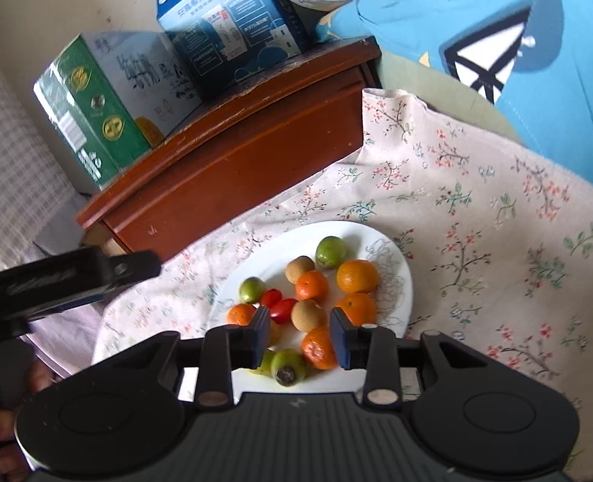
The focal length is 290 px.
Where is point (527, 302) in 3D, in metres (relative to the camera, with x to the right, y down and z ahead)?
(0.176, 0.046, 0.164)

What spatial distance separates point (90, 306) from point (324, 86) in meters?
0.614

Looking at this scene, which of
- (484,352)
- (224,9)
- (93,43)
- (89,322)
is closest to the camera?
(484,352)

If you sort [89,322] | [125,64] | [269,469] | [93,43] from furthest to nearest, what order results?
[89,322] → [125,64] → [93,43] → [269,469]

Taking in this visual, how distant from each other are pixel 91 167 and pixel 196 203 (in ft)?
0.551

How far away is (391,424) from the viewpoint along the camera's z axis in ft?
0.154

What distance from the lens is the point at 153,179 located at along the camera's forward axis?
0.351 m

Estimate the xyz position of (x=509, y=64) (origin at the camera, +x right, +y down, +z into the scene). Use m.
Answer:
(0.142, -0.118, 0.125)

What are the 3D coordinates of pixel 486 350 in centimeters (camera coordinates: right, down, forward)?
(13.4, 7.6, 16.0)

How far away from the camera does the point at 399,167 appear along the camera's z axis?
0.342 m

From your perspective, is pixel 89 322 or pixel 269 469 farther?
pixel 89 322

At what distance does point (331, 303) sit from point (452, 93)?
222mm

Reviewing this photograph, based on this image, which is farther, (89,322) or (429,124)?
(89,322)

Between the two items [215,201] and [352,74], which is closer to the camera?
[352,74]

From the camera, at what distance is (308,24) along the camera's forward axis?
45.0 cm

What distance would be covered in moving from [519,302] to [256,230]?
12.20 inches

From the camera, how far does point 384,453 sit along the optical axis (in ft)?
0.129

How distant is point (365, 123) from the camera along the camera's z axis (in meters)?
0.343

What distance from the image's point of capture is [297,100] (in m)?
0.334

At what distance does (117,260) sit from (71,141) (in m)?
0.294

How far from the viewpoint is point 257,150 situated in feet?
1.200

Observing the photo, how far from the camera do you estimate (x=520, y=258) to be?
0.188 metres

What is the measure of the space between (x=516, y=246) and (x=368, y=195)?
19.0cm
